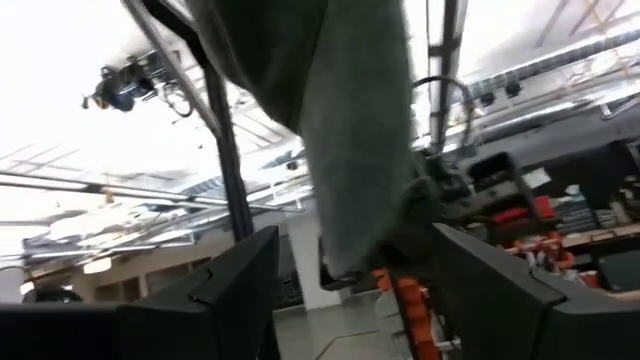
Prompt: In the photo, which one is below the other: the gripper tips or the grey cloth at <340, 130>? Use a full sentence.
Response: In the photo, the gripper tips are below the grey cloth at <340, 130>.

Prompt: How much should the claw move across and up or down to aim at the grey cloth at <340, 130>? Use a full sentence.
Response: The horizontal and vertical correction to target the grey cloth at <340, 130> is 0.2 centimeters left and 2.7 centimeters up.

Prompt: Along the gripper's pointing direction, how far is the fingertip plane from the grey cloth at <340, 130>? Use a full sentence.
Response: In the pointing direction, the distance still to close between the jaws and the grey cloth at <340, 130> is 4.8 centimeters.

